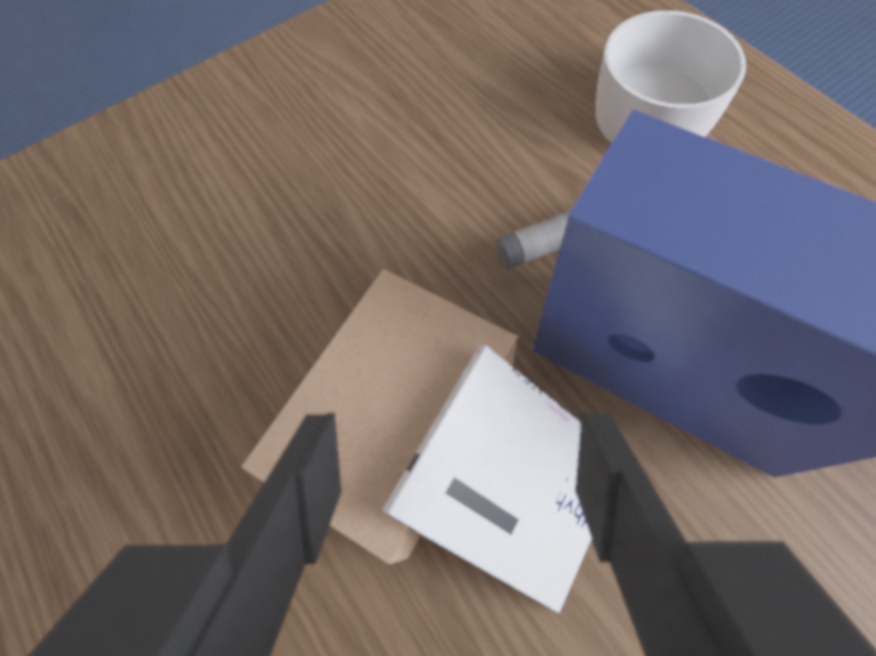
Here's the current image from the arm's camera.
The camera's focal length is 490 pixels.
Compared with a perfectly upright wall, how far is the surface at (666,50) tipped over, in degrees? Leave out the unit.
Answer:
4
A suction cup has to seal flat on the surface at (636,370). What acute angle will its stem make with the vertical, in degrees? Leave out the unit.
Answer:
90
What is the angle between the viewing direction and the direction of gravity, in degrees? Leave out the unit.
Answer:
23
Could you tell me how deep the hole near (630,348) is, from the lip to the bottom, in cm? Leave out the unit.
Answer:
0.5
